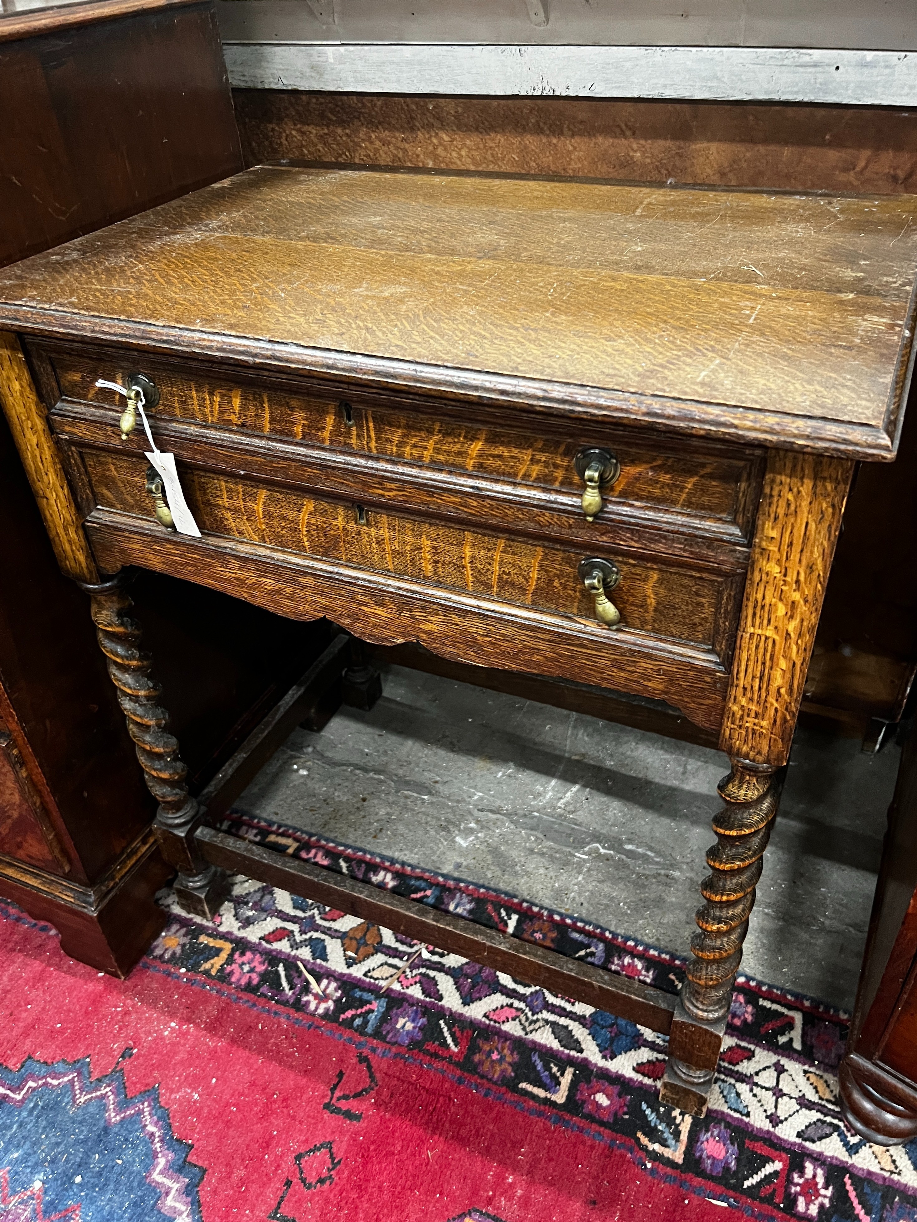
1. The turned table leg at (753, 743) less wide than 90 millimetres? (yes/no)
Yes
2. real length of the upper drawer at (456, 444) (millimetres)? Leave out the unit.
612
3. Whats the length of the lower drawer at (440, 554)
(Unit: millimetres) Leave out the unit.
613
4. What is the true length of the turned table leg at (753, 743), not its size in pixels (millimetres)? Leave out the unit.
584
